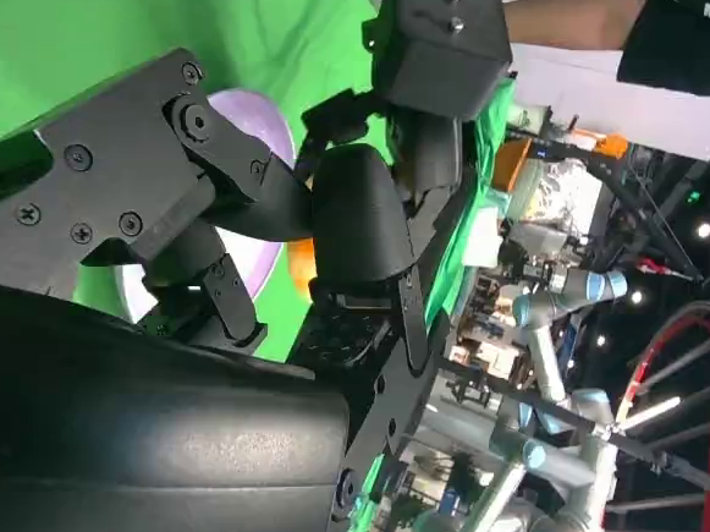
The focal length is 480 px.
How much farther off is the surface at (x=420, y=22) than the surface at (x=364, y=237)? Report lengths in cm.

4.7 centimeters.

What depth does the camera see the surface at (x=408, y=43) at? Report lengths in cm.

17.0 centimeters.

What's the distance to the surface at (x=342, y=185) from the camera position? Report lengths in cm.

12.5 centimeters.

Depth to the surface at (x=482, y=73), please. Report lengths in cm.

17.8 centimeters.

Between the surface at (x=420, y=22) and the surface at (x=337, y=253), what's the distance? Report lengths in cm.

9.9 centimeters.

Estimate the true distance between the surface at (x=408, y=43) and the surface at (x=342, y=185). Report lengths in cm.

7.6 centimeters.

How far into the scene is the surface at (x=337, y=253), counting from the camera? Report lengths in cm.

12.5 centimeters.

